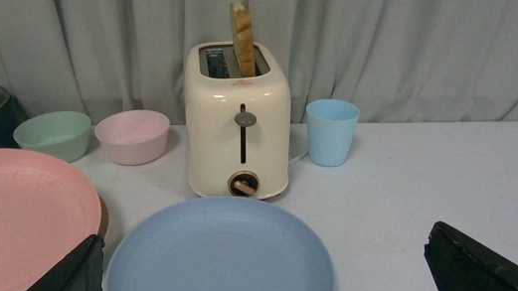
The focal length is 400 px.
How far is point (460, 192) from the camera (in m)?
0.539
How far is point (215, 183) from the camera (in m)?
0.498
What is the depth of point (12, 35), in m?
0.619
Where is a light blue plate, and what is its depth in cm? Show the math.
Pixel: (220, 284)
Opposite edges: (107, 287), (333, 287)
Size in the image = 333 - 107 = 226 px
Real size ~ 21.7 cm
Distance = focal length * real size / size in the image = 400 * 21.7 / 226 = 38.4 cm
